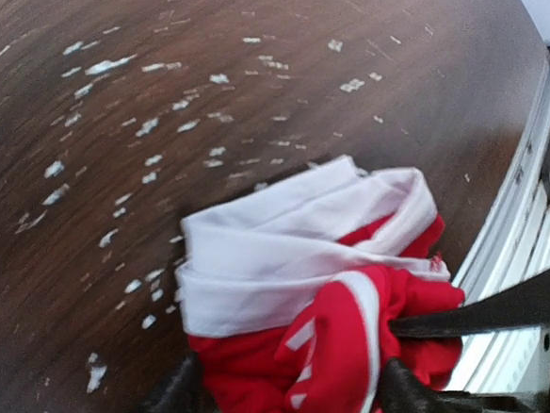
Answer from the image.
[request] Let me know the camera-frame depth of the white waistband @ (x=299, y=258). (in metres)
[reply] 0.104
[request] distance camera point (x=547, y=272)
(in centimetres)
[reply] 6.7
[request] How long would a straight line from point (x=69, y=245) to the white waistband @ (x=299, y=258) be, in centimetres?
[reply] 7.8
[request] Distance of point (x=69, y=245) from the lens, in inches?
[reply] 3.5
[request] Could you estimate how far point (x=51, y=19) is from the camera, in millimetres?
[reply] 88
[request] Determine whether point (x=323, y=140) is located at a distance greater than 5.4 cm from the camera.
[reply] yes
